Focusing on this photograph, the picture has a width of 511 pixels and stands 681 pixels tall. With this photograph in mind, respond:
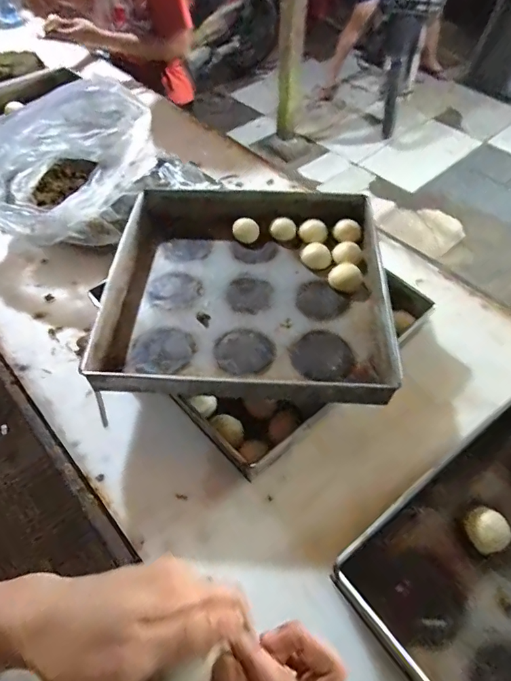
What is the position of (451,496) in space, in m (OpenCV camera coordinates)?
(0.264, 0.209, 0.603)

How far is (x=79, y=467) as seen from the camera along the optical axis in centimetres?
62.6

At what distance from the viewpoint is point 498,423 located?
63.2cm

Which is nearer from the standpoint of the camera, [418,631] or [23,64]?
[418,631]

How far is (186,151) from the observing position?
134.5 cm

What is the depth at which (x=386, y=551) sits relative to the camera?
557mm

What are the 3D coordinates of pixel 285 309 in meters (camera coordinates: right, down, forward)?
(0.048, -0.050, 0.705)

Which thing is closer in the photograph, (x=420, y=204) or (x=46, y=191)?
(x=46, y=191)

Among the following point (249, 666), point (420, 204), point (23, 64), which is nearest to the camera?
point (249, 666)

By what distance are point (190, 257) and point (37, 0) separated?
3.672 feet

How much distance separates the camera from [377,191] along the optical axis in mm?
2644

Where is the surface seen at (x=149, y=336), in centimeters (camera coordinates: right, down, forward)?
(-15.9, -0.6, 65.8)

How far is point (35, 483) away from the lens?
5.279 ft

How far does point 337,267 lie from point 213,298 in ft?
0.690

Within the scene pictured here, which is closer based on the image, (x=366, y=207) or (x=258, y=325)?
(x=258, y=325)

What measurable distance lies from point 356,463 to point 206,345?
0.271 meters

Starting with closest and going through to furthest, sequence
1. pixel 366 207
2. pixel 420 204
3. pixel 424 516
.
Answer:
pixel 424 516, pixel 366 207, pixel 420 204

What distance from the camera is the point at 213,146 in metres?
1.330

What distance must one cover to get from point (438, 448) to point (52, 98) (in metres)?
0.886

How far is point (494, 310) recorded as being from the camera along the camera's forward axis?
799mm

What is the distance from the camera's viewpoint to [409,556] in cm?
55.5

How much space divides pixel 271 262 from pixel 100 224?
0.316m

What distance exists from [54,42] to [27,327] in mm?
982
